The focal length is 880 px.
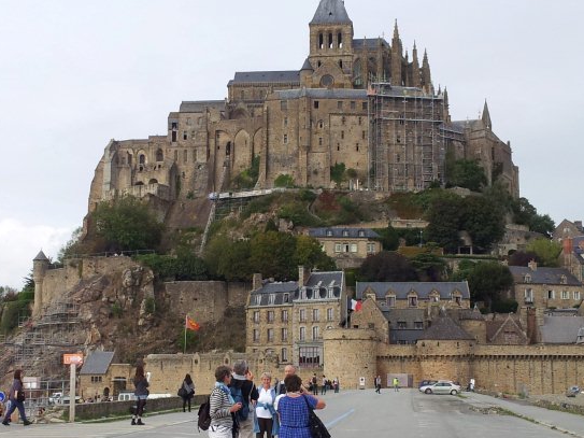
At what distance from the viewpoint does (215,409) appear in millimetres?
10695

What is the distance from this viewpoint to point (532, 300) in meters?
79.5

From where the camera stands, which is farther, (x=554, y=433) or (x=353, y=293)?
(x=353, y=293)

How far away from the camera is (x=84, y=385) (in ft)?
230

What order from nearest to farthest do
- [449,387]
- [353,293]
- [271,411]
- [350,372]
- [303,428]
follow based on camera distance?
[303,428] < [271,411] < [449,387] < [350,372] < [353,293]

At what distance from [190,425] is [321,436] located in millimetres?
13678

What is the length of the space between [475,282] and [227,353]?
25808 millimetres

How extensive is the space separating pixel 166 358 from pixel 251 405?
57.2 m

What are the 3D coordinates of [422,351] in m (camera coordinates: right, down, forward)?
(9.94, 10.12, 67.11)

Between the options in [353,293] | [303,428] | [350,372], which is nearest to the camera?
[303,428]

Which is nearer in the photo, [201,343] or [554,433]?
[554,433]

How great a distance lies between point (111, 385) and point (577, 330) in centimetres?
3744

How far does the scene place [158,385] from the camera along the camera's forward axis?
231 feet

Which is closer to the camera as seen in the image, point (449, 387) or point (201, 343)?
point (449, 387)

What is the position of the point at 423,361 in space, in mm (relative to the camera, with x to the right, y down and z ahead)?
(10018, 10863, 67063)

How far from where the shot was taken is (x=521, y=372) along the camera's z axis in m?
67.3

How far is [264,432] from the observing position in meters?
15.2

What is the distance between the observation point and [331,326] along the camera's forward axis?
6953cm

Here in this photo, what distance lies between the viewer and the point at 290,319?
72957mm

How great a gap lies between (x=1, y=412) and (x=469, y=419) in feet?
49.9

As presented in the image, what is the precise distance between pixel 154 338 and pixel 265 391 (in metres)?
65.0

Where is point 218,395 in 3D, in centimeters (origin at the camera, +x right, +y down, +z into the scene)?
(-91, 218, 1077)

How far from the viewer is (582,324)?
70.1 meters
